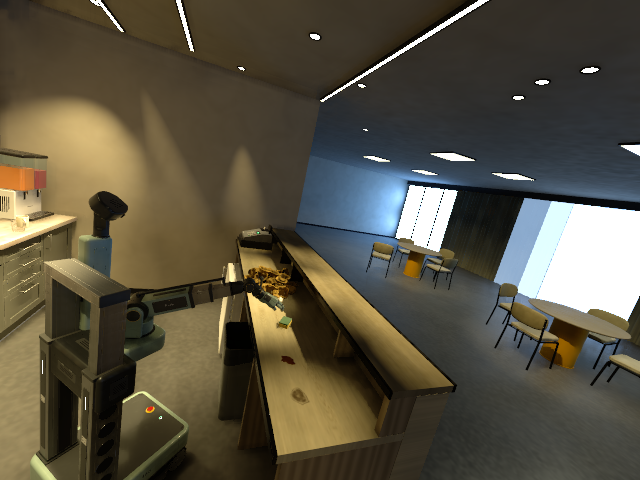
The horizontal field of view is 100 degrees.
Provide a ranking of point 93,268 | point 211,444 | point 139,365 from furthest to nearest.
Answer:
point 139,365
point 211,444
point 93,268

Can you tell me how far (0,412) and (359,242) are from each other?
938.3cm

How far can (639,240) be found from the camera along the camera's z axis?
5713mm

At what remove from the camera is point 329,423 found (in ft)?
3.70

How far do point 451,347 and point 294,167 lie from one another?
3.38 m

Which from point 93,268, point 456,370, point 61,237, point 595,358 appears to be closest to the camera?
point 93,268

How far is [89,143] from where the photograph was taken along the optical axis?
288.7 cm

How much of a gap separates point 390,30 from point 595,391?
4.91 metres

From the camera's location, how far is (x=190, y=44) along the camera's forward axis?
2.62 meters

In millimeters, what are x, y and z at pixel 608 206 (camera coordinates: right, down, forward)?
(6677, -775, 6188)

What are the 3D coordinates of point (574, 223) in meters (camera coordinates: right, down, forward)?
(6.479, -0.420, 6.807)

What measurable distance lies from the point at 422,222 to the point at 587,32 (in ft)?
35.89

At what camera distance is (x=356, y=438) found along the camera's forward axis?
1.09 metres

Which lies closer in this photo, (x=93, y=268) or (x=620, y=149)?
(x=93, y=268)

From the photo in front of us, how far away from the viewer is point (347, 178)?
466.73 inches

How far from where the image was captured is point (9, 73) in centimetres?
255.5

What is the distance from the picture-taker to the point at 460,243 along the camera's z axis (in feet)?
32.32

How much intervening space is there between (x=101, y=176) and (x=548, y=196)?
9752 millimetres

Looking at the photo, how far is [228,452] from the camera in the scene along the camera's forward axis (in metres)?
1.78

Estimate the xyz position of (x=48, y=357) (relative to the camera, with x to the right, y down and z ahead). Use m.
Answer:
(-1.205, 0.522, 1.187)

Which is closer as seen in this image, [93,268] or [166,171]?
[93,268]

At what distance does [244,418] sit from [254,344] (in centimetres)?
62.7

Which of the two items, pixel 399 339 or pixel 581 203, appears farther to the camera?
pixel 581 203
